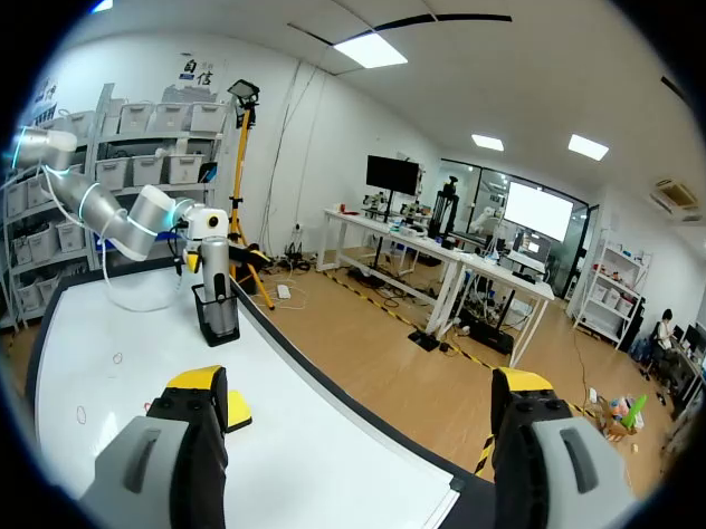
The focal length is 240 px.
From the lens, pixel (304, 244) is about 320 centimeters away.
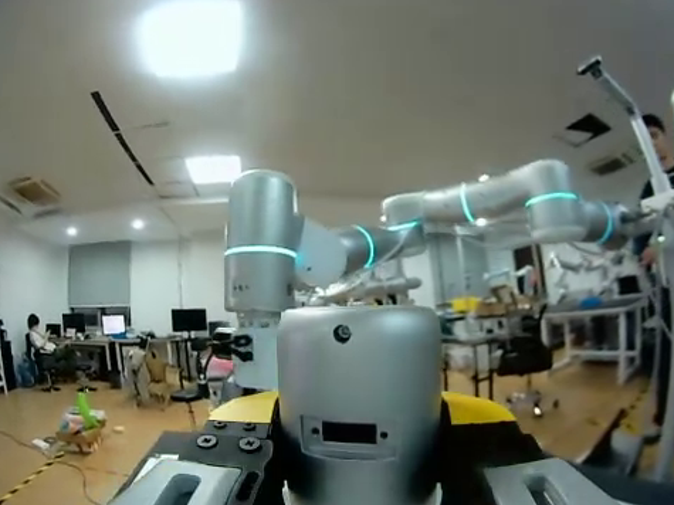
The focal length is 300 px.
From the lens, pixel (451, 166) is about 343 centimeters away.
